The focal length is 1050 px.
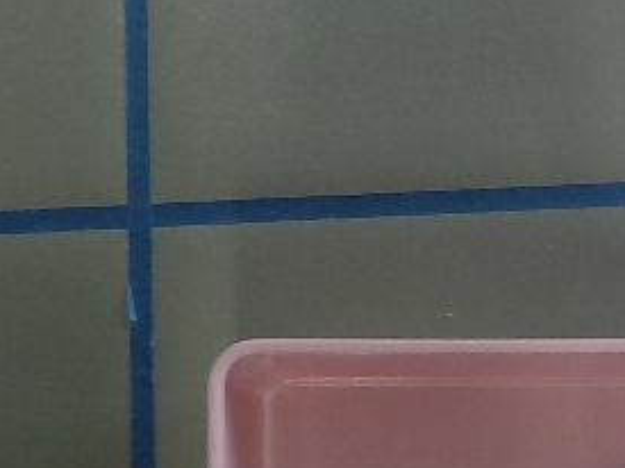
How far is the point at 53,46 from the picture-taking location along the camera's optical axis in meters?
0.457

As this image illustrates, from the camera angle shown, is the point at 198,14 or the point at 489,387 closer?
the point at 489,387

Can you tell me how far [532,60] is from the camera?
1.484 feet

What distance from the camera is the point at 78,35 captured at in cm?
45.8

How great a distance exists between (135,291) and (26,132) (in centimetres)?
8.5

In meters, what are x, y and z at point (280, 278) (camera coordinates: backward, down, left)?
(-0.440, 0.019, 0.013)

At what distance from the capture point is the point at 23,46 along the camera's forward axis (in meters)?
0.457

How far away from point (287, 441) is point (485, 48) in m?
0.186

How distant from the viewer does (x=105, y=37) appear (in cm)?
45.8

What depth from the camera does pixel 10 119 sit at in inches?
17.81

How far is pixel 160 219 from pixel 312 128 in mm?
76

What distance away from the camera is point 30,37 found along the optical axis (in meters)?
0.458

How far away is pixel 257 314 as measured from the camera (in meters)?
0.437

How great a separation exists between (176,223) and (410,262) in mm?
100

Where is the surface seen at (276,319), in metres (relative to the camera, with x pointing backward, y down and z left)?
(-0.437, 0.036, 0.015)

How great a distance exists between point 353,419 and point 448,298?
0.064 m

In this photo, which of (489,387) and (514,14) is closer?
(489,387)

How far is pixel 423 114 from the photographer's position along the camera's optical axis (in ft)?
1.475

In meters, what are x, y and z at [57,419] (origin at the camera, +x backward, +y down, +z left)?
(-0.432, 0.077, 0.105)

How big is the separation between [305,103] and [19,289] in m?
0.145
